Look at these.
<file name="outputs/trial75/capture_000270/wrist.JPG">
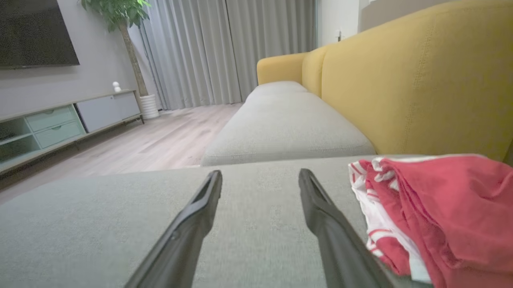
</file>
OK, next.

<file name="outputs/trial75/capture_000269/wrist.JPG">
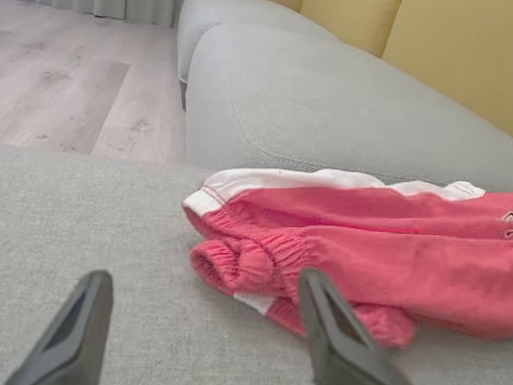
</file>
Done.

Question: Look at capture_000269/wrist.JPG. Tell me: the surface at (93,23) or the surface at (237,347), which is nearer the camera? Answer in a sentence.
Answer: Weighing the surface at (93,23) against the surface at (237,347) for camera distance, the nearer is the surface at (237,347).

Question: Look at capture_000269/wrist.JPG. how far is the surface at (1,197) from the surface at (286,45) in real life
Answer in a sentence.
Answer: As the crow flies, the surface at (286,45) to the surface at (1,197) is 1.02 metres.

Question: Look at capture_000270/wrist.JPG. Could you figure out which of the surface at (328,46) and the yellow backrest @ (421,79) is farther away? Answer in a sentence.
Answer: Of the surface at (328,46) and the yellow backrest @ (421,79), the one with the larger depth is the surface at (328,46).

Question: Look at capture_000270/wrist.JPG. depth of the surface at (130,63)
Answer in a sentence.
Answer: The distance from the camera to the surface at (130,63) is 3.05 metres.

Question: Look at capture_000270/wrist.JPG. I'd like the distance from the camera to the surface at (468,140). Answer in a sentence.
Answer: The camera sees the surface at (468,140) at a depth of 0.47 metres.

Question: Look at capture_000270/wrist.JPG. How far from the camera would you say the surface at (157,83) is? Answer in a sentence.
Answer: The picture puts the surface at (157,83) at a depth of 3.67 metres.

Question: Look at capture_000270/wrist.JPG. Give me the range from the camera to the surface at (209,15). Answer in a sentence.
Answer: By my estimate, the surface at (209,15) is 3.14 metres from the camera.

